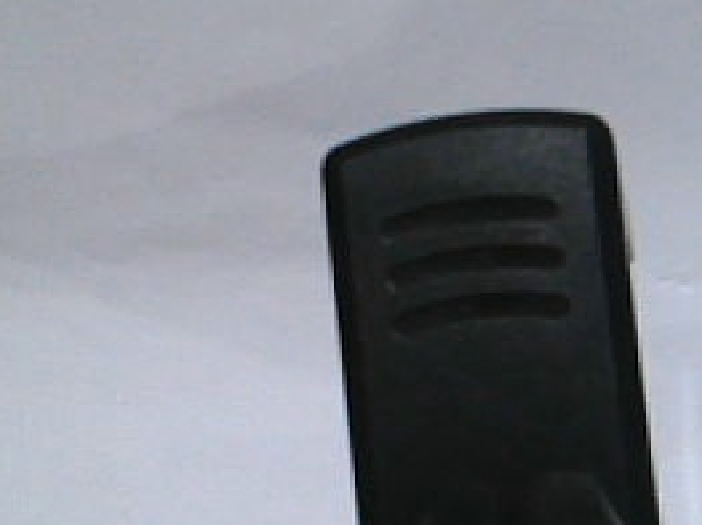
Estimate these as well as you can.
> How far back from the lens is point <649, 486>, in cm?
14
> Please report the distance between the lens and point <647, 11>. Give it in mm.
236
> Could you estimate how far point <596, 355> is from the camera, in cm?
13
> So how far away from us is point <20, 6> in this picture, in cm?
27
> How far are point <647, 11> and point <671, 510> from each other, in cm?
9
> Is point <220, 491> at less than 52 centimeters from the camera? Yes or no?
Yes
